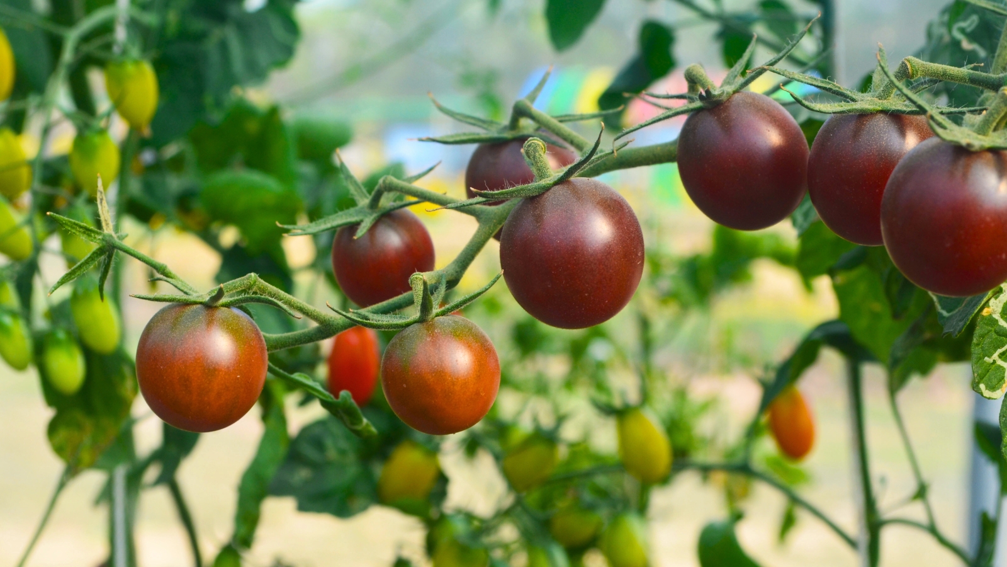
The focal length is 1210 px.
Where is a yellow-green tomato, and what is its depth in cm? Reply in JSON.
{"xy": [644, 446], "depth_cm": 59.0}
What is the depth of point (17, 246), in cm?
48.9
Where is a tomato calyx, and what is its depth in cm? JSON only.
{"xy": [420, 302], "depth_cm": 27.5}
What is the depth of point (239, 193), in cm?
56.4
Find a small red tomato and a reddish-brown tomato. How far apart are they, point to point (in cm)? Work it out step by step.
Small red tomato: pixel (441, 374), depth ≈ 27.4 cm
Reddish-brown tomato: pixel (201, 365), depth ≈ 26.6 cm
Difference across the image ≈ 5.3 cm
Depth difference = 27.4 - 26.6 = 0.8 cm
Total distance = √(difference across the image² + depth difference²) = √(5.3² + 0.8²) = 5.4 cm
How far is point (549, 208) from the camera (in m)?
0.27
